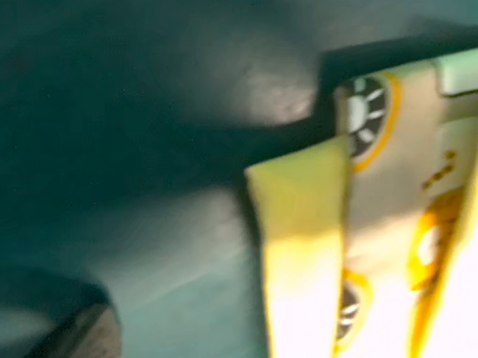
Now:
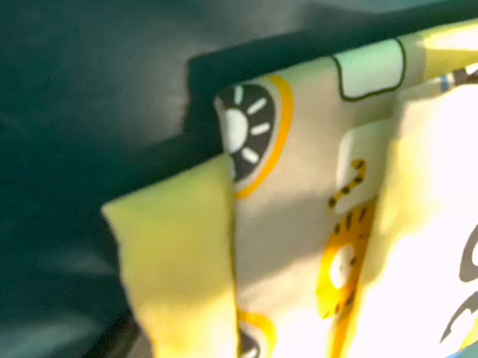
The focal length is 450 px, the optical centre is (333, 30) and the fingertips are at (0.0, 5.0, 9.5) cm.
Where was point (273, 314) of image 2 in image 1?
[371, 277]
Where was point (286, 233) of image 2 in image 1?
[388, 207]
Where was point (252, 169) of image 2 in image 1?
[366, 147]
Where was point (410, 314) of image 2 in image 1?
out of view
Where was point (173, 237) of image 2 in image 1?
[300, 198]
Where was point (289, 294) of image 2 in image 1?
[386, 262]
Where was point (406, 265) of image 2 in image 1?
out of view
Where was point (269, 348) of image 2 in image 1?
[366, 307]
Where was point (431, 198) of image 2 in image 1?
out of view
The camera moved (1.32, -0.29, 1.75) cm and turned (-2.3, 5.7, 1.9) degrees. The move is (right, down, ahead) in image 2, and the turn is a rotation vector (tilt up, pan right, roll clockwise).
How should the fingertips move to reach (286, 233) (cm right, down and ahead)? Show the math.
In image 1: (388, 207)
Lens distortion: small
Without the rotation = (388, 207) rotated by (2.3, -5.7, -1.9) degrees = (348, 184)
Disparity in x = 348 − 286 = 62 px
Pixels from centre = 348 − 333 = 15 px
Depth = (focal length × move right − pixels from centre × move ahead) ÷ disparity = (450 × 1.32 − 15 × 1.75) ÷ 62 = (594 − 26.25) ÷ 62 = 567.75 ÷ 62 = 9.2 cm
Right of the camera ≈ -0.9 cm
Down from the camera ≈ 3.9 cm
Offset = (right, down, depth) − fingertips = (-0.9, 3.9, 9.2) − (0.0, 5.0, 9.5) = (-0.9, -1.1, -0.3) cm
Would the fingertips close on that exact spot? maybe
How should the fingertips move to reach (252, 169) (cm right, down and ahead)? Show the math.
In image 1: (366, 147)
Lens distortion: small
Without the rotation = (366, 147) rotated by (2.3, -5.7, -1.9) degrees = (325, 127)
Disparity in x = 325 − 252 = 73 px
Pixels from centre = 325 − 333 = -8 px
Depth = (focal length × move right − pixels from centre × move ahead) ÷ disparity = (450 × 1.32 − (-8) × 1.75) ÷ 73 = (594 − (-14)) ÷ 73 = 608 ÷ 73 = 8.3 cm
Right of the camera ≈ -1.5 cm
Down from the camera ≈ 2.4 cm
Offset = (right, down, depth) − fingertips = (-1.5, 2.4, 8.3) − (0.0, 5.0, 9.5) = (-1.5, -2.6, -1.2) cm
Would the fingertips close on that exact spot? no
